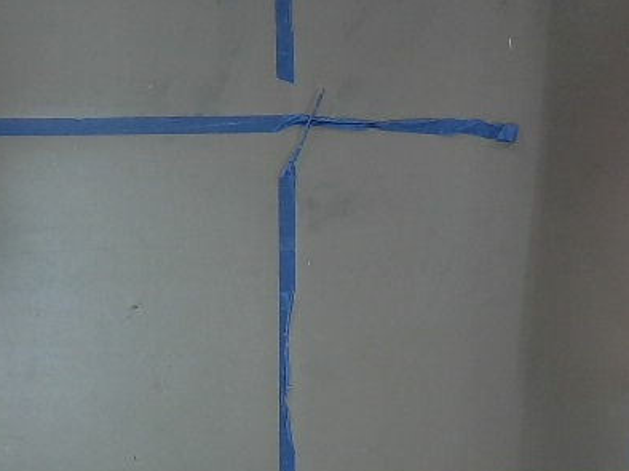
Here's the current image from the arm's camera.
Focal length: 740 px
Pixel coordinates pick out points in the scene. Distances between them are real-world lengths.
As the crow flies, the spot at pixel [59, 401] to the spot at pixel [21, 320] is 5.6 cm.
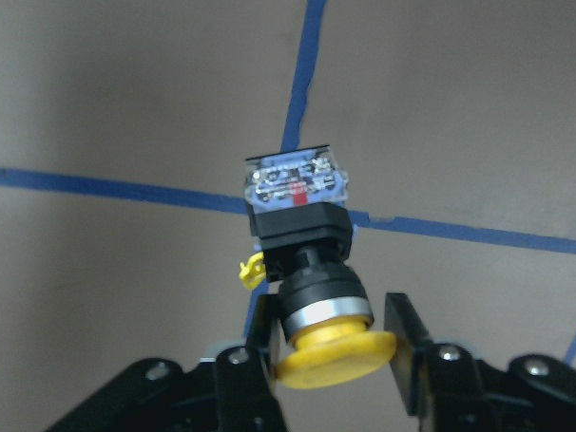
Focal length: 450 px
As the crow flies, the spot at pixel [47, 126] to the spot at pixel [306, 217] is 14.6 cm.
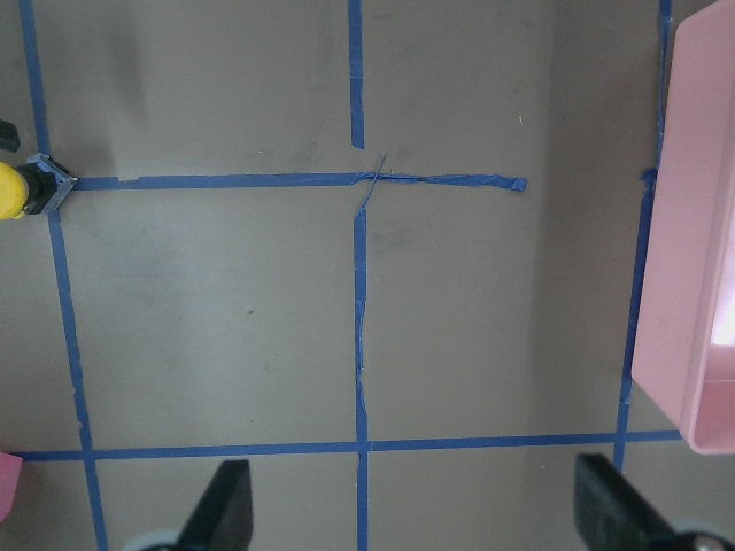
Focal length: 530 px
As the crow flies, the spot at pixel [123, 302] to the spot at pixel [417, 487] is 30.5 cm.
